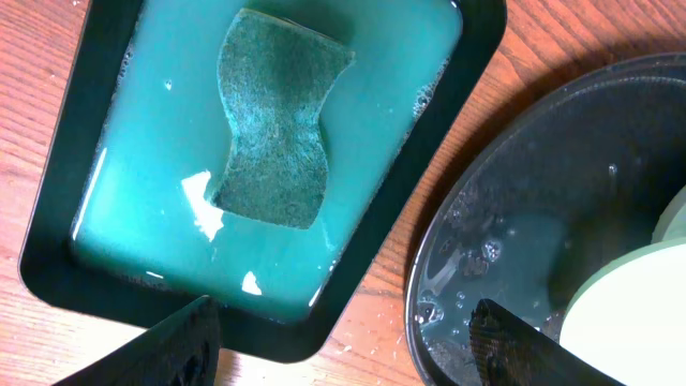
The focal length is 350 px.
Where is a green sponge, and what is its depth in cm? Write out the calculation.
Location: (274, 118)
Opposite edges: (252, 219), (293, 23)
Size in the image = √((293 - 252)² + (219 - 23)²) = 200 px
Real size ≈ 11.5 cm
Distance = focal length · real size / size in the image = 350 · 11.5 / 200 = 20.1 cm
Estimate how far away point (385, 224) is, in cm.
23.0
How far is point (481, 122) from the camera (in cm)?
25.1
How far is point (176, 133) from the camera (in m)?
0.214
